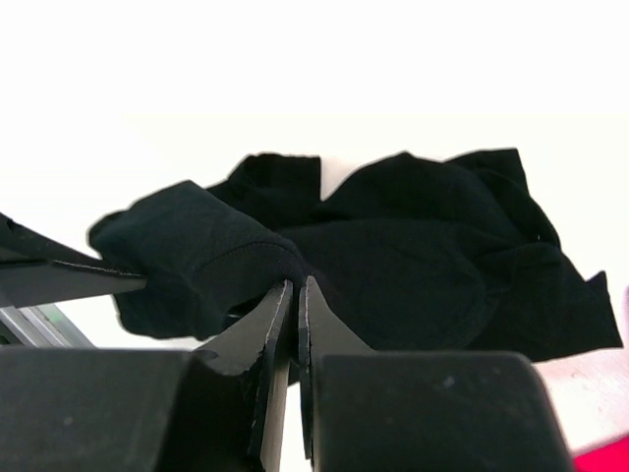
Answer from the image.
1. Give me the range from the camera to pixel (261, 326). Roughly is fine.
It's about 9 centimetres away.
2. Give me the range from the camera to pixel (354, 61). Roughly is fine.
It's about 36 centimetres away.
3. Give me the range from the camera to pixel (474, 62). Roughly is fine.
It's about 34 centimetres away.
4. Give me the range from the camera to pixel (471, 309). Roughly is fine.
It's about 28 centimetres away.
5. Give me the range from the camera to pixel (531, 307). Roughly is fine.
It's about 27 centimetres away.
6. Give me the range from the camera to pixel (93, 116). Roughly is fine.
It's about 42 centimetres away.
